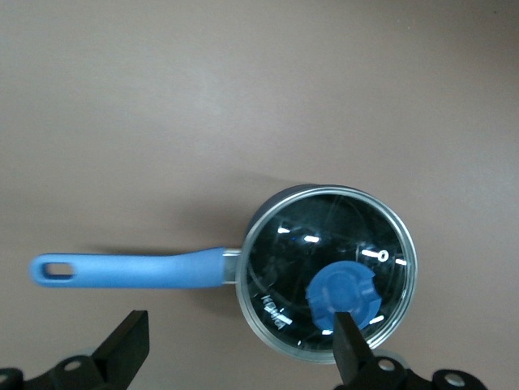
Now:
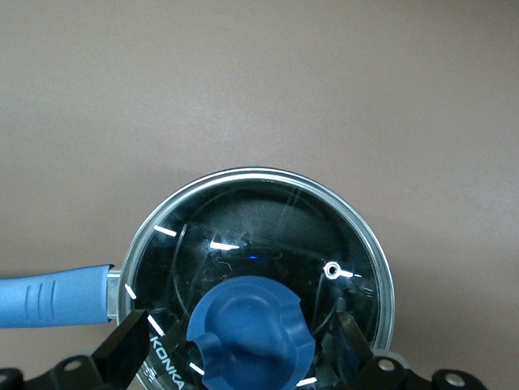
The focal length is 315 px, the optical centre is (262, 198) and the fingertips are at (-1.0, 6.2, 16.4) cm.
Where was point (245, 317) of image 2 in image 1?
[338, 284]
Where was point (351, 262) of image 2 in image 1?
[395, 249]
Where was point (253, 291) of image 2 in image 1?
[344, 269]
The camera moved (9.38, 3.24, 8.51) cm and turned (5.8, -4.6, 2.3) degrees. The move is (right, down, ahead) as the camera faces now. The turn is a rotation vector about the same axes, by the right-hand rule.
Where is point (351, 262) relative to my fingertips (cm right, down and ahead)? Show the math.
Match in image 1: (395, 249)
Lens distortion: small
Corrected for the turn = (395, 249) rotated by (-5.8, 4.6, -2.3) degrees = (432, 279)
Shift in x = 432 - 351 = 81 px
Pixels from centre = 432 - 262 = 170 px
Depth = (focal length * move right - pixels from centre * move ahead) / shift = (315 * 9.38 - 170 * 8.51) / 81 = (2954.7 - 1446.7) / 81 = 1508 / 81 = 18.6 cm
Right of the camera = (x - centre x) * depth / focal length = (351 - 262) * 18.6 / 315 = 5.3 cm
Down from the camera = (y - centre y) * depth / focal length = (262 - 198) * 18.6 / 315 = 3.8 cm
From the fingertips = (right, down, depth) - fingertips = (5.3, 3.8, 18.6) - (-1.0, 6.2, 16.4) = (6.3, -2.4, 2.2) cm
If I closed now, would that point be between the fingertips? no
